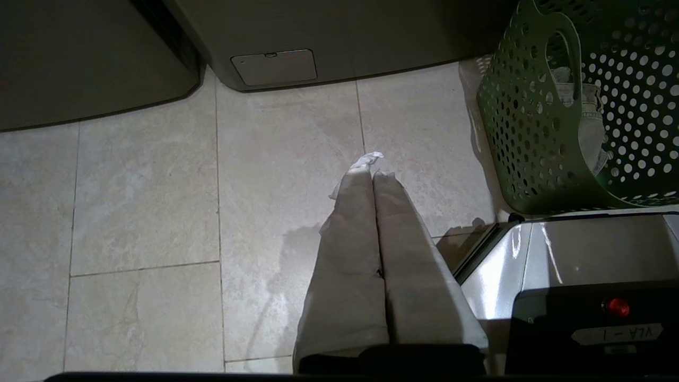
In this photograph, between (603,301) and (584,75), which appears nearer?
(603,301)

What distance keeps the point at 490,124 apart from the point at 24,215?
1.09m

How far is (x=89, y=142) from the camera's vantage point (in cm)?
81.9

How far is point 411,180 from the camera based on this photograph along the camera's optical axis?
77.0cm

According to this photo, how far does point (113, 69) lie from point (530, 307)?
84.3cm

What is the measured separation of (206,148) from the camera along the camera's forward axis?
0.81 meters

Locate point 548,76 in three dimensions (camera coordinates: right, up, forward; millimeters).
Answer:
(297, 171, 480)

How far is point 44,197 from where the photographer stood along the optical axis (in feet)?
2.62

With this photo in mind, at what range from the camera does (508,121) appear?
633 mm

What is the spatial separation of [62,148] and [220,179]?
0.40 m

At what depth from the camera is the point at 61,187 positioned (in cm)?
80.3

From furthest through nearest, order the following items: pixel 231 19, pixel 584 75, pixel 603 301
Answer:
pixel 584 75 > pixel 231 19 > pixel 603 301

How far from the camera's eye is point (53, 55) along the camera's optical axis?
1.985ft

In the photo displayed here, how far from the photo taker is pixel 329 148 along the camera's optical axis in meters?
0.80

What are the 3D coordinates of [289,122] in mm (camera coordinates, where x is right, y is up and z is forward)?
(-116, 175, 812)

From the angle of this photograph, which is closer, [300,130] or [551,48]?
[551,48]

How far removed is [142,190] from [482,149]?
2.597 feet

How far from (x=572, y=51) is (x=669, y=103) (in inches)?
12.39

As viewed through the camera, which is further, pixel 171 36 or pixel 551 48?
pixel 171 36

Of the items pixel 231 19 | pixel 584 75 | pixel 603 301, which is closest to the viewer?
pixel 603 301

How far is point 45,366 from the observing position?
73.0cm

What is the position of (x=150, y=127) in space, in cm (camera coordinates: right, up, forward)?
(-45.5, 16.9, 82.2)

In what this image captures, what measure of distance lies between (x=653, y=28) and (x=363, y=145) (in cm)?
55.0
